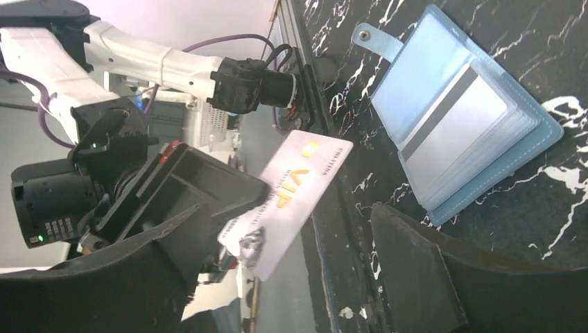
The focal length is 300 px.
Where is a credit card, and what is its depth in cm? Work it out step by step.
Pixel: (258, 235)
Endpoints: (240, 260), (326, 137)
Size in the image = √((326 - 240)² + (260 - 137)²) = 150 px
Real size ≈ 8.6 cm
Depth = focal length · real size / size in the image = 300 · 8.6 / 150 = 17.2 cm
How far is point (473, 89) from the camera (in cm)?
20.1
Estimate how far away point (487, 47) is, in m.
0.211
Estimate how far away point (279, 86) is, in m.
0.513
